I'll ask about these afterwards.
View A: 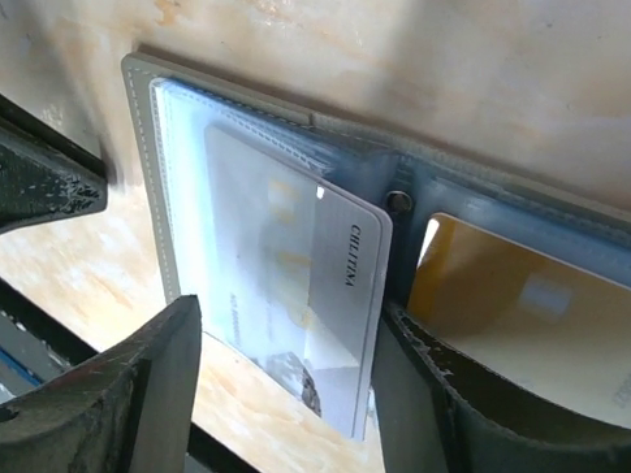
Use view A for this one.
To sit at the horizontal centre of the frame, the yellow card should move left.
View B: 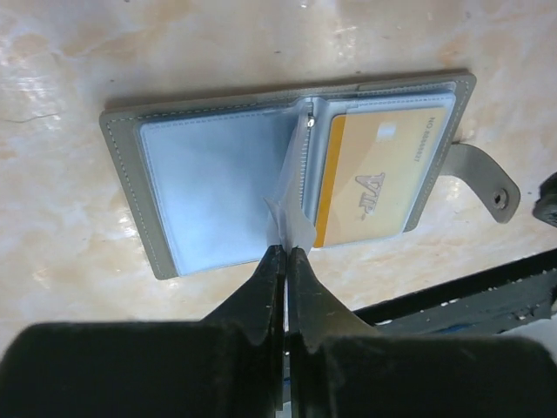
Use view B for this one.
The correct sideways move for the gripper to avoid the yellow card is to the left.
